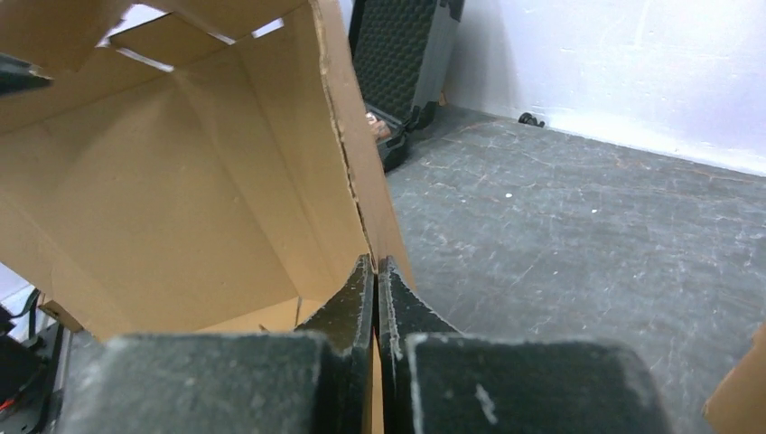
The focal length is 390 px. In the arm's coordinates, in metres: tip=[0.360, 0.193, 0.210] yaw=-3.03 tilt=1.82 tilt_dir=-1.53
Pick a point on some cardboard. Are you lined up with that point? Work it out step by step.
Cardboard: pixel (735, 406)
Going straight down, the gripper lands: below the image
Offset right in the image ≈ 0.160 m
Offset up in the image ≈ 0.002 m
Image right, in the arm's axes = (cos(yaw), sin(yaw)) = (cos(-3.03), sin(-3.03)) = (-0.994, -0.111)
Image up, in the arm's axes = (-sin(yaw), cos(yaw)) = (0.111, -0.994)
Move = offset right × image right + offset up × image up = 0.160 × (-0.994, -0.111) + 0.002 × (0.111, -0.994) = (-0.159, -0.020) m
Target = tip + move = (0.360, 0.193) + (-0.159, -0.020) = (0.201, 0.173) m
Distance to move = √((-0.159)² + (-0.020)²) = 0.160 m
Lined up (within 0.02 m)? 0.160 ≥ 0.02, so no
